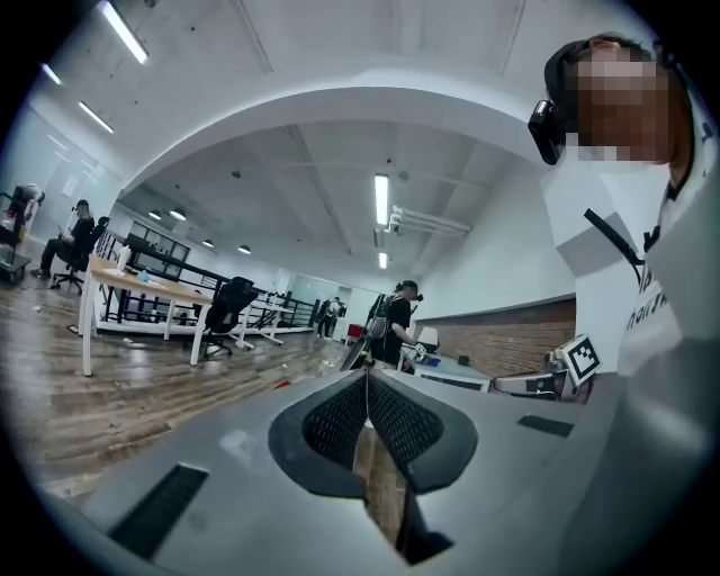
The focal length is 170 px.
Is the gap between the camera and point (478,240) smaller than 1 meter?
No
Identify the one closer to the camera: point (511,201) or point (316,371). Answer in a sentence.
It's point (511,201).
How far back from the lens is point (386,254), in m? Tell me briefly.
Around 4.74 meters.
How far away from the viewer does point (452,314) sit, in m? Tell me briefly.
2.63 meters, roughly.
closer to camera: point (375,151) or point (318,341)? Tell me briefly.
Point (375,151), it seems.
